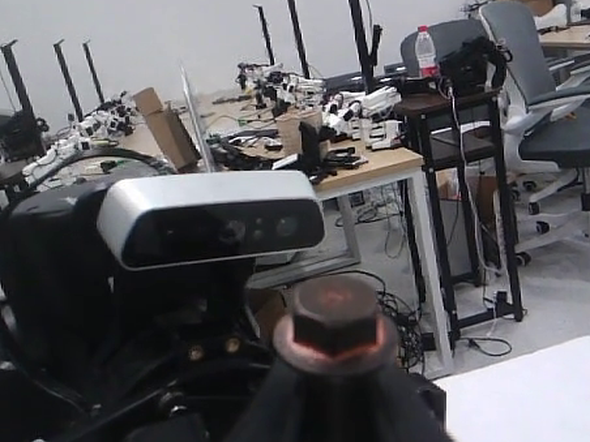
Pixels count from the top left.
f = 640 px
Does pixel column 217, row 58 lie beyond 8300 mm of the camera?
no
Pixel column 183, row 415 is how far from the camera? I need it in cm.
Approximately 20.3 cm.
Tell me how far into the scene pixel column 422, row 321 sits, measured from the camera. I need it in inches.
Around 87.6 in.
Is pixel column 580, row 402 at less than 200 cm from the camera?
yes
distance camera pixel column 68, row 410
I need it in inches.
Around 10.3 in.
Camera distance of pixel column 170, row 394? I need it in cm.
It's about 20.9 cm away.
